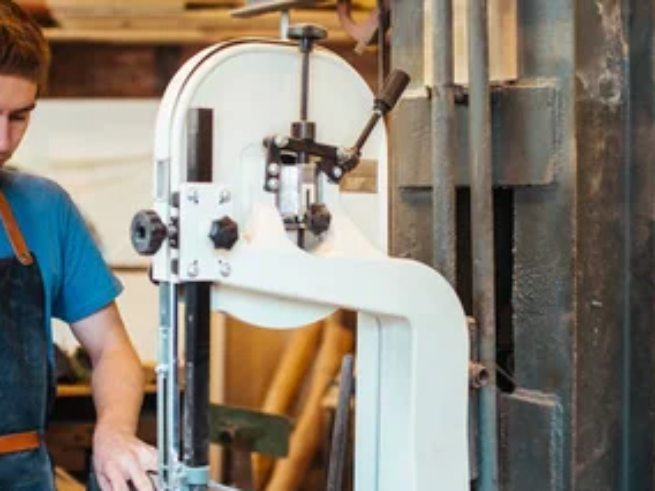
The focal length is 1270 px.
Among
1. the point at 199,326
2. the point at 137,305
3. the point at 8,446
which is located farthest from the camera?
the point at 137,305

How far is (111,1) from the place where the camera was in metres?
5.34

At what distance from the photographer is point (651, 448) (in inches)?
82.1

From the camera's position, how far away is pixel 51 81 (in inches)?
227

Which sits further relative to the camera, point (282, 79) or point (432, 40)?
point (432, 40)

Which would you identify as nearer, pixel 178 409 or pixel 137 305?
pixel 178 409

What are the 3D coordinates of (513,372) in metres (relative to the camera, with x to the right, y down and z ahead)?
(0.30, 0.20, 2.05)

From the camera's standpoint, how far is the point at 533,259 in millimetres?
2001

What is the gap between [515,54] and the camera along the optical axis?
2.04m

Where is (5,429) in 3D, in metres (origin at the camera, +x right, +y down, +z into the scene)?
(-0.50, 0.29, 1.97)

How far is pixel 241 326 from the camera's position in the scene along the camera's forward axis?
18.4 feet

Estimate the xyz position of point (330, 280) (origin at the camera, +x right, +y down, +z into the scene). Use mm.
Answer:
(4, 43, 1595)

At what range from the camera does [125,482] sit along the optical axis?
6.24 feet

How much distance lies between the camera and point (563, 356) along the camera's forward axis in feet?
6.45

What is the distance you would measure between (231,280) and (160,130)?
209 millimetres

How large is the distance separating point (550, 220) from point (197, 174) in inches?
26.0

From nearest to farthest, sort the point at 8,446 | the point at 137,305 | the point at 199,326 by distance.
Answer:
1. the point at 199,326
2. the point at 8,446
3. the point at 137,305

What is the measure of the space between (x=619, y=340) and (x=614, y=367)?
0.05 m

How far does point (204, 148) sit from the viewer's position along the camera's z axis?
155 cm

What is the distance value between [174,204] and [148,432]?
109 inches

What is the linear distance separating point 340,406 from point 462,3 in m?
0.72

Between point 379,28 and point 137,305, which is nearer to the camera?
point 379,28

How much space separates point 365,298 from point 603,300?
1.83 feet
